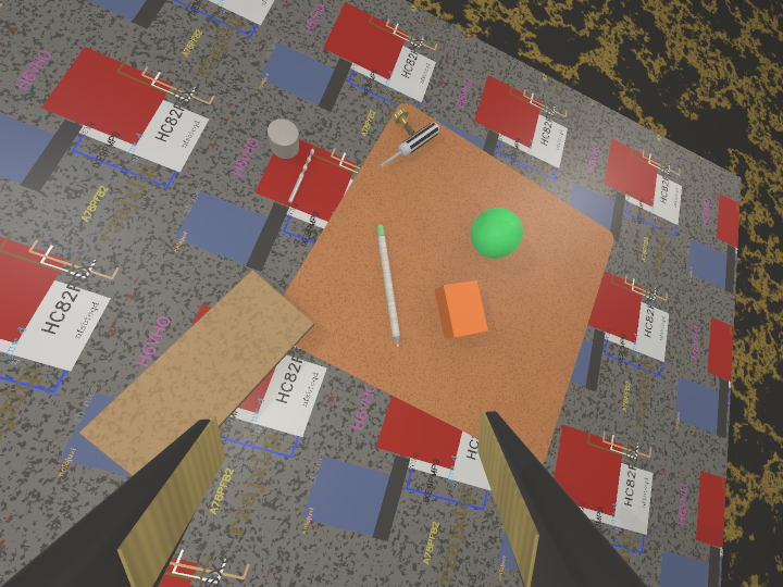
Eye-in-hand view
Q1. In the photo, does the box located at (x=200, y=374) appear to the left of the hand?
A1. Yes

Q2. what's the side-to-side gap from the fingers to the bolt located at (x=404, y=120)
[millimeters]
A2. Right: 34 millimeters

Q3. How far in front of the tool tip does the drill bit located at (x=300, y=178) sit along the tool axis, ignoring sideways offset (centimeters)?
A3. 31.4 centimeters

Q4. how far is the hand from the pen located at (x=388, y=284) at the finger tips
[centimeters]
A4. 27.5 centimeters

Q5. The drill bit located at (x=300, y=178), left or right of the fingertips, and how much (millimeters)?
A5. Left: 81 millimeters

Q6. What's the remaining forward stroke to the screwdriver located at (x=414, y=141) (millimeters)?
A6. 355 millimeters

